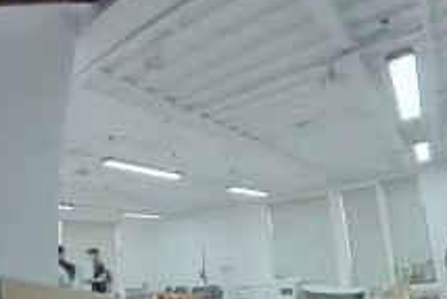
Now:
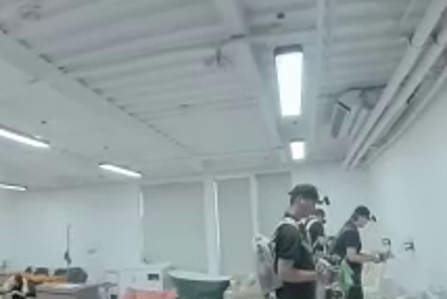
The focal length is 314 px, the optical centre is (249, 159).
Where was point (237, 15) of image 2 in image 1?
[342, 30]
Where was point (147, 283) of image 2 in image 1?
[281, 298]
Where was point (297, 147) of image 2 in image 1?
[422, 148]
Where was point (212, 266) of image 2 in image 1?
[343, 278]
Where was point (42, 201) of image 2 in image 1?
[178, 226]
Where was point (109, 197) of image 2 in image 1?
[239, 217]
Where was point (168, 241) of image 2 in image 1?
[298, 255]
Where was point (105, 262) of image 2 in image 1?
[239, 279]
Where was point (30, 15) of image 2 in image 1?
[153, 65]
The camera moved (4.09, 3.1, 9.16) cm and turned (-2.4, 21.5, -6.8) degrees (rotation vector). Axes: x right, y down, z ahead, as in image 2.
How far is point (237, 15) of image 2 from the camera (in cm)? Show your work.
In image 1: (342, 30)
Lens distortion: too large to triangulate
Depth: about 175.6 cm
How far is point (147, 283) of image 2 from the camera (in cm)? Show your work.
In image 1: (281, 298)
Lens distortion: too large to triangulate
Depth: about 538.9 cm
